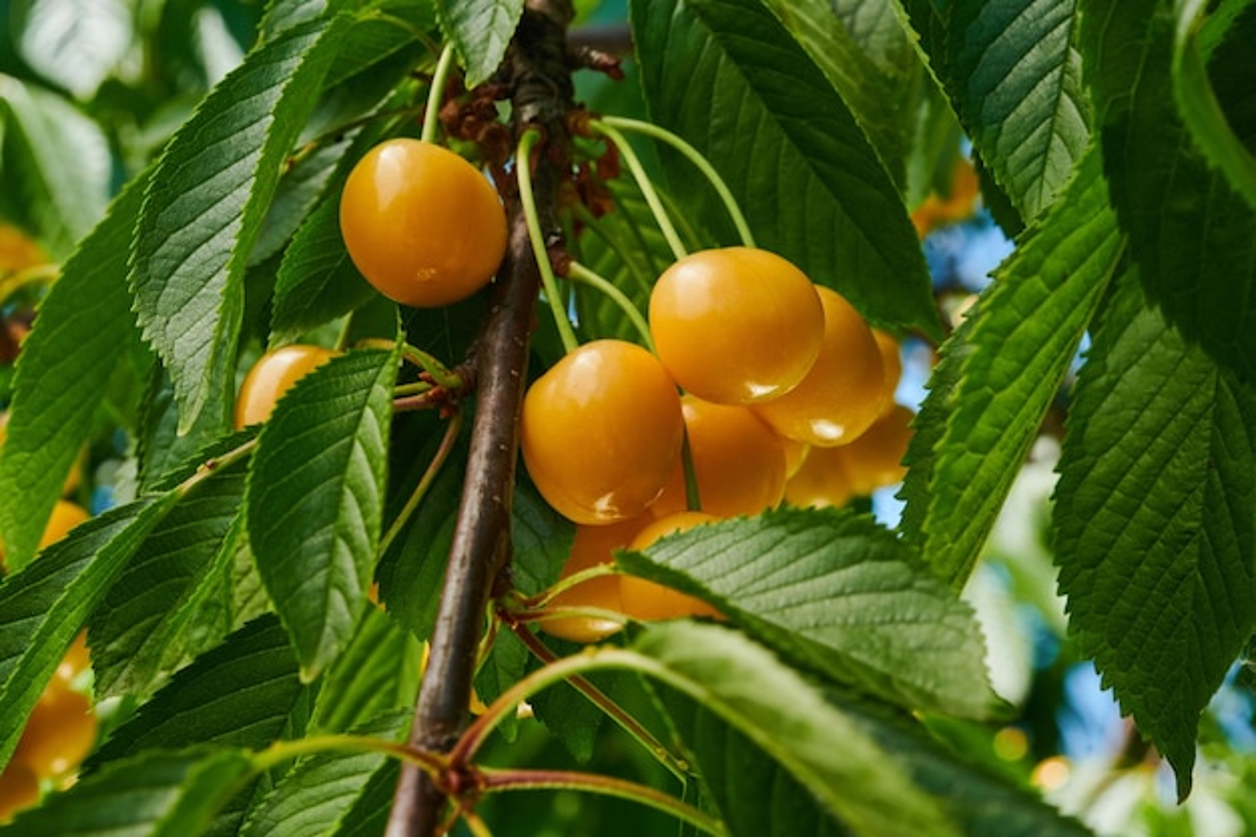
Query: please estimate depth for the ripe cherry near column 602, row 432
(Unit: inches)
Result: 11.8
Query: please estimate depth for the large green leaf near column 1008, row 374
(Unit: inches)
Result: 11.2
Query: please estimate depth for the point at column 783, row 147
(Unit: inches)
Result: 14.4
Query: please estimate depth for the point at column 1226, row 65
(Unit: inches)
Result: 11.1
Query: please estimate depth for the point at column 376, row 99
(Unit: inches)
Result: 15.4
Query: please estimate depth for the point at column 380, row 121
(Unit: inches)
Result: 15.3
